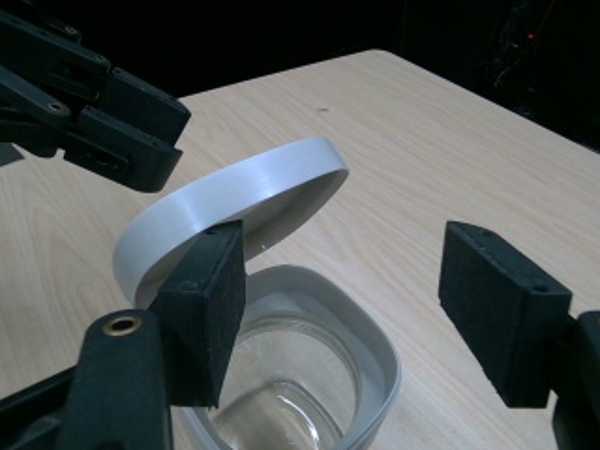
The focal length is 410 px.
* **point (59, 289) camera distance:** 27.8 centimeters
* **foreground pick, point (45, 167) vs point (254, 362):** point (254, 362)
* **point (254, 362) to point (263, 255) dist:** 8.8 centimeters
* **point (177, 297) depth (from camera):** 6.8 centimeters
